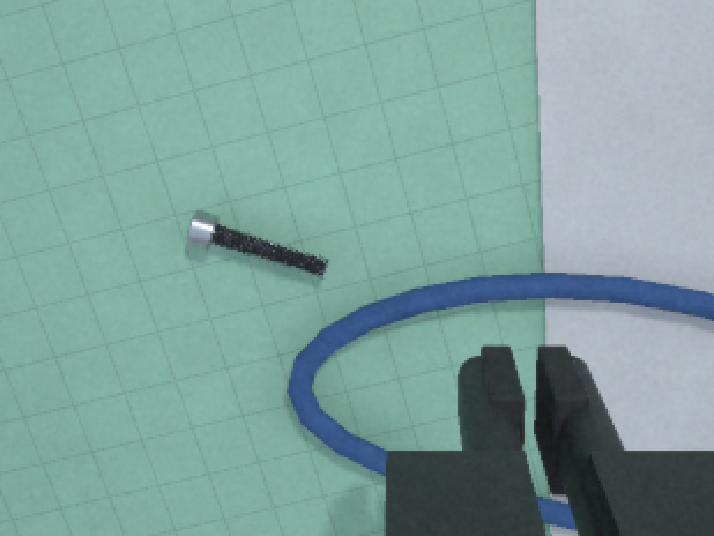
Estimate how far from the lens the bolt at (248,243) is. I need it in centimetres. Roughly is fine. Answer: 23 centimetres
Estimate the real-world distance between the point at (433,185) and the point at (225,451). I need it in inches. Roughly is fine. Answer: 4 inches
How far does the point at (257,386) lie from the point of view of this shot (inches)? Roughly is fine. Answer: 10 inches
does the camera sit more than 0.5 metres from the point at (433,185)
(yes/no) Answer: No
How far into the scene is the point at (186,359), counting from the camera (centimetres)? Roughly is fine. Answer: 25 centimetres
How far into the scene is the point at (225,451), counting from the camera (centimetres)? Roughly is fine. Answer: 25 centimetres
